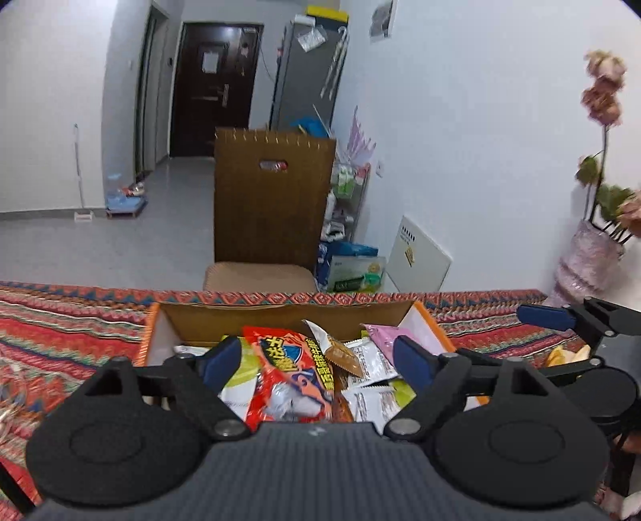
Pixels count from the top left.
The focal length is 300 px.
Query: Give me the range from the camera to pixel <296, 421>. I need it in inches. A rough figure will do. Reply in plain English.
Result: Somewhere near 9 in.
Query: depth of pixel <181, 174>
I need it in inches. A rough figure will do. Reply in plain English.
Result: It's about 130 in away.
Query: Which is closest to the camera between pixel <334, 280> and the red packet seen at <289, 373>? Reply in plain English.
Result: The red packet seen at <289, 373> is the nearer one.
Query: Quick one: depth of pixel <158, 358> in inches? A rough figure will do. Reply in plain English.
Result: It's 10 in away.
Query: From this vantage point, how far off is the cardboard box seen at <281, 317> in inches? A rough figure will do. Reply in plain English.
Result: About 14 in.
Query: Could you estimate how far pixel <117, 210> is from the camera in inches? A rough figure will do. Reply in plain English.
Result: Roughly 81 in from the viewpoint.
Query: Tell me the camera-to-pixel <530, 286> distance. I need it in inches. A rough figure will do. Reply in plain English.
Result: I'd estimate 28 in.
